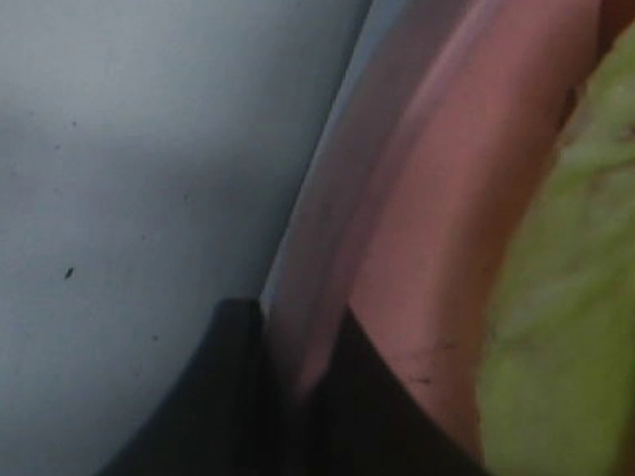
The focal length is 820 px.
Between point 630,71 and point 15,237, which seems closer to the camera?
point 630,71

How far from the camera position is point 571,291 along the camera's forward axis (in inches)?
5.11

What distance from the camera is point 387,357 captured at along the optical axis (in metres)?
0.131

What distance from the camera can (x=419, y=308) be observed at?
0.128m

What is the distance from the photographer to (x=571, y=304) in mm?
130

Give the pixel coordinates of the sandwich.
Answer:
(606,273)

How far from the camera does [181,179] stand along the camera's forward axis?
0.669ft

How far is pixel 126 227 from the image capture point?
0.200 meters

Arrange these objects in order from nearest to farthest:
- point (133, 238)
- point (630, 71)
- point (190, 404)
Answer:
point (190, 404) → point (630, 71) → point (133, 238)

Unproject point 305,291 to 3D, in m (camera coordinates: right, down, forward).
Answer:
(-0.002, 0.007, 0.103)

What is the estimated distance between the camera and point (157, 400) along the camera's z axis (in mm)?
220

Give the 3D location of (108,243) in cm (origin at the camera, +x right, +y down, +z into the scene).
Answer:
(-5.1, 0.1, 19.9)

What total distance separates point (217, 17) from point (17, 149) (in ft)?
0.185

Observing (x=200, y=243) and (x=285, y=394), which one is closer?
(x=285, y=394)

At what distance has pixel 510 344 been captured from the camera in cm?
13.2

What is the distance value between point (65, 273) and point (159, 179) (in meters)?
0.031

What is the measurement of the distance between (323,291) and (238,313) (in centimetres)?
1.5
